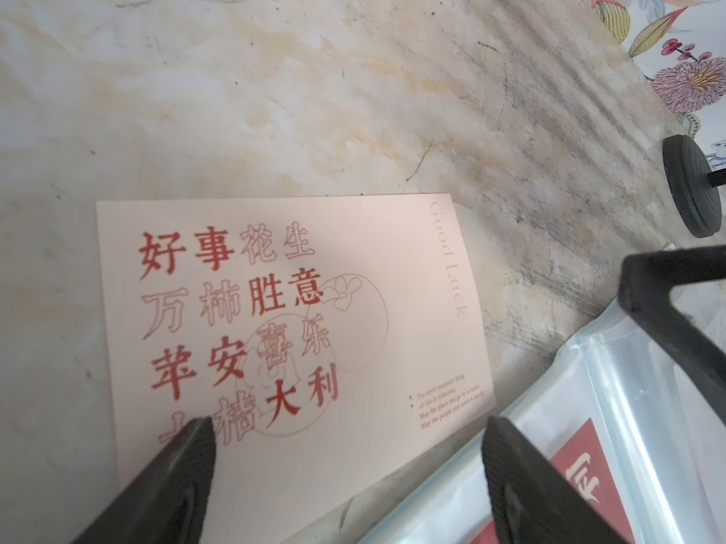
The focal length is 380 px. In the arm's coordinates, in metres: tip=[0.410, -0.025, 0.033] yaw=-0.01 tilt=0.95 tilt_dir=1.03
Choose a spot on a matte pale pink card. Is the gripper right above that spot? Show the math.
Matte pale pink card: pixel (294, 333)
Spot straight below the gripper: (303, 427)
Error right in the picture ≈ -0.004 m
Error up in the picture ≈ 0.026 m
Picture right, in the arm's axes = (cos(yaw), sin(yaw)) = (cos(-0.01), sin(-0.01)) = (1.000, -0.010)
Picture up, in the arm's axes = (-sin(yaw), cos(yaw)) = (0.010, 1.000)
Move = error right × picture right + error up × picture up = -0.004 × (1.000, -0.010) + 0.026 × (0.010, 1.000) = (-0.004, 0.026) m
Goal = tip + move = (0.410, -0.025) + (-0.004, 0.026) = (0.406, 0.001) m
Length of the move = √((-0.004)² + 0.026²) = 0.026 m
Lined up (within 0.02 m)? 0.026 ≥ 0.02, so no
